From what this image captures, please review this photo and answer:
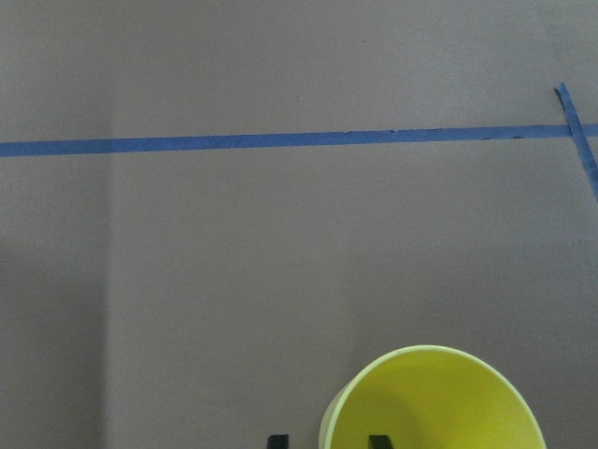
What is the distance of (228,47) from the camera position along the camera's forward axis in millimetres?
306

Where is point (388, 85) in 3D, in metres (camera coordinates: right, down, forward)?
(0.063, -0.100, 0.307)

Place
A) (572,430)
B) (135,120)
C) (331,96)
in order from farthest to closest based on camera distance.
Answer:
(331,96), (135,120), (572,430)

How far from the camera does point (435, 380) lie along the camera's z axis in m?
0.198

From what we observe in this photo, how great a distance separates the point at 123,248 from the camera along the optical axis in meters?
0.245

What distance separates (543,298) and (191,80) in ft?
0.859

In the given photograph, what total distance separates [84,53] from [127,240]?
0.461ft

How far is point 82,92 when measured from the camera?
0.281 meters

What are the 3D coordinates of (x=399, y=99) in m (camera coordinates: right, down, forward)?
(0.070, -0.089, 0.303)

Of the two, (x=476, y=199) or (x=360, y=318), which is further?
(x=476, y=199)

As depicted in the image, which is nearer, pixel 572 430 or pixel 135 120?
pixel 572 430

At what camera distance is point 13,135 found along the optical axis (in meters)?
0.265

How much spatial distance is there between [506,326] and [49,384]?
246 millimetres

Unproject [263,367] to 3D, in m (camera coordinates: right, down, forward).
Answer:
(-0.019, 0.073, 0.228)

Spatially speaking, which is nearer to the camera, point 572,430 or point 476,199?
point 572,430

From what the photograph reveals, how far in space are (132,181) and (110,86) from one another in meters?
0.073

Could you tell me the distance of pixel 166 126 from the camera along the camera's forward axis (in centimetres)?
27.7

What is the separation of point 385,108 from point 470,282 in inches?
5.10

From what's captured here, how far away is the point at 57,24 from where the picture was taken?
299 millimetres

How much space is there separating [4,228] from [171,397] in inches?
5.26

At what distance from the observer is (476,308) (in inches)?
9.94

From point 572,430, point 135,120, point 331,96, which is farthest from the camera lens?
point 331,96

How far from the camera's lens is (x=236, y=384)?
22.4 cm
